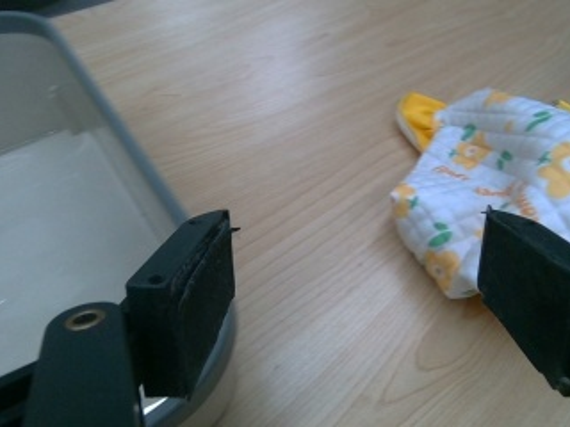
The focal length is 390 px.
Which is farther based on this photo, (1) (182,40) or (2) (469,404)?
(1) (182,40)

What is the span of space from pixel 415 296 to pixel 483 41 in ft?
1.013

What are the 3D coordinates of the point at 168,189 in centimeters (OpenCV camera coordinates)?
(-4.7, -1.0, 16.3)

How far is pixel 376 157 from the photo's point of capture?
0.962 ft

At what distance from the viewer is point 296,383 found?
0.662ft

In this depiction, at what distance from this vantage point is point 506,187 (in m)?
0.206

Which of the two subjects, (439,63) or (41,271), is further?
(439,63)

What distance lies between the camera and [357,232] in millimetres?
254

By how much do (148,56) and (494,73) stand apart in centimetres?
33.0

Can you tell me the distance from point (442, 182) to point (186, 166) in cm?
18.0

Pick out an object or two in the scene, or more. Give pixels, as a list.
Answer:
- garment (512, 189)

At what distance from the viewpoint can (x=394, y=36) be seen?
15.47 inches

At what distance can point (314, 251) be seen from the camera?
0.247 meters

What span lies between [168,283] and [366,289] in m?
0.179

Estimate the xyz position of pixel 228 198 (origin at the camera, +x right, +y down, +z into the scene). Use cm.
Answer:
(-3.8, -1.1, 27.3)

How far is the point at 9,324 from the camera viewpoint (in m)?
0.224

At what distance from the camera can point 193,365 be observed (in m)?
0.076

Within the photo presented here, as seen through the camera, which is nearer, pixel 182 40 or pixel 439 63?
pixel 439 63
